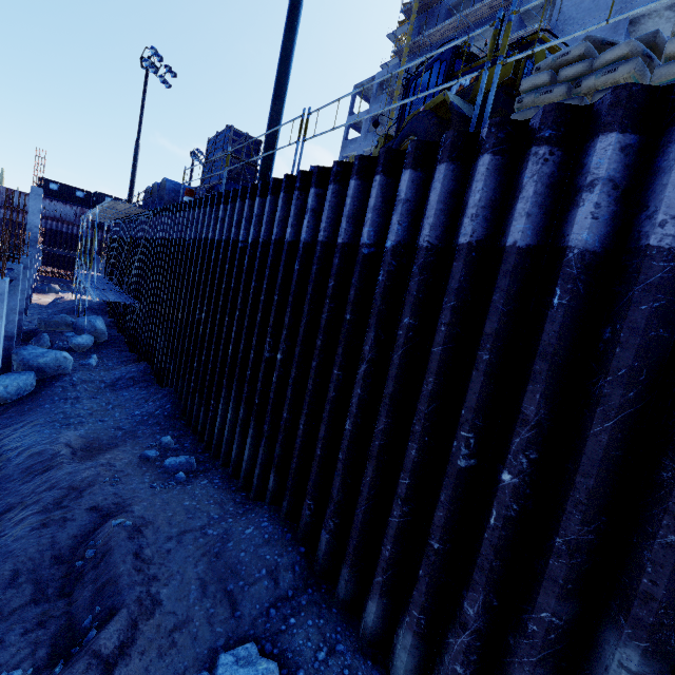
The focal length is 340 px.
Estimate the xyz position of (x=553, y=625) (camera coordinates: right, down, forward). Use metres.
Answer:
(1.69, 2.26, 2.65)

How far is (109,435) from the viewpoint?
8.58 metres

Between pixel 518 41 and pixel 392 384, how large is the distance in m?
6.91

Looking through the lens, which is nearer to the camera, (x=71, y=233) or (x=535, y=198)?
(x=535, y=198)

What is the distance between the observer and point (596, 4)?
23469mm

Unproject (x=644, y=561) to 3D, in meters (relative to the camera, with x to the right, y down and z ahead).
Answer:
(2.08, 1.51, 2.28)

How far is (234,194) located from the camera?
812cm

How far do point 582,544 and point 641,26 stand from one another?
36059 mm

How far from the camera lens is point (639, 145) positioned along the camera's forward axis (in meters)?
2.57

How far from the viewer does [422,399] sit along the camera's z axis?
12.0 feet

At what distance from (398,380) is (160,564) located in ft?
13.5

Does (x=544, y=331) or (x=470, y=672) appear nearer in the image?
(x=544, y=331)

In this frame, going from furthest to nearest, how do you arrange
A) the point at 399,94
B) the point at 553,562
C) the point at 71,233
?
the point at 71,233
the point at 399,94
the point at 553,562

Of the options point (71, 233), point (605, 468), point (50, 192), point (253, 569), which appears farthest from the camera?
point (50, 192)

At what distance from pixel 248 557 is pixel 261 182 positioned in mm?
6713

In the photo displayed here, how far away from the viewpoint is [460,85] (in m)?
7.47

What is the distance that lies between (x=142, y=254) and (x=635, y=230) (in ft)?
56.7

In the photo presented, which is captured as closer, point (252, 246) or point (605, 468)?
point (605, 468)

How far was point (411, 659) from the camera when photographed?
11.7 feet

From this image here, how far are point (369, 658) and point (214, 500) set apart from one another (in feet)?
11.4

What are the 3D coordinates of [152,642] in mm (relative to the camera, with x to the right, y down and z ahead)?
(-2005, 3308, 3656)

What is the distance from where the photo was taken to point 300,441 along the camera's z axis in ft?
17.3

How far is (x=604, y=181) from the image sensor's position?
2.62 metres
